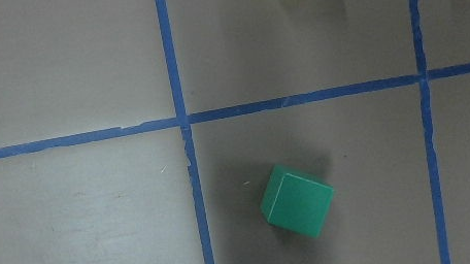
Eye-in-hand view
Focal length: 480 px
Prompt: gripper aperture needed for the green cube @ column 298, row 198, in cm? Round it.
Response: around 6 centimeters

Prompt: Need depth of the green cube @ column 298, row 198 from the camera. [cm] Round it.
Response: around 43 centimeters

